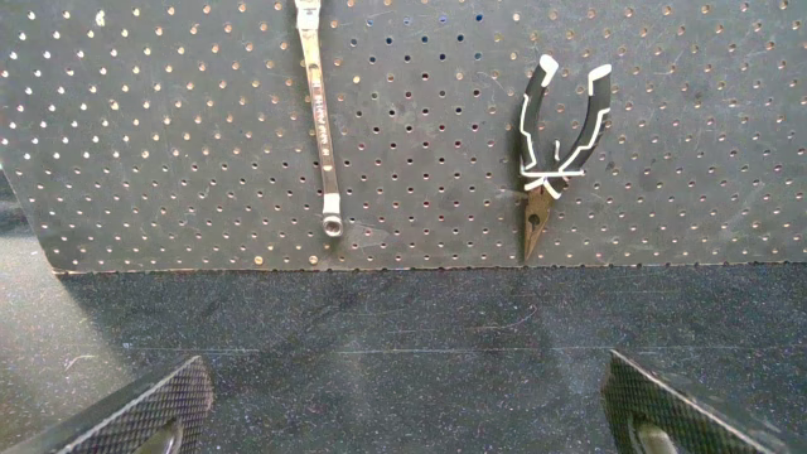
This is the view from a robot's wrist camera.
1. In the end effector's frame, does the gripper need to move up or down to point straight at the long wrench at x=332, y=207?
Down.
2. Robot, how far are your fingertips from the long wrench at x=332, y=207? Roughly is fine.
Approximately 25 centimeters.
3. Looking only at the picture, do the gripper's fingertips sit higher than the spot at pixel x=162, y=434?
Yes.
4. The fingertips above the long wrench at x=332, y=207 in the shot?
No.
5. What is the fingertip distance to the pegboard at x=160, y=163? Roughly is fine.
Approximately 33 centimeters.
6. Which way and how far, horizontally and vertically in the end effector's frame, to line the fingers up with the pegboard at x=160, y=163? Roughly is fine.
21 centimeters to the left, 3 centimeters down.
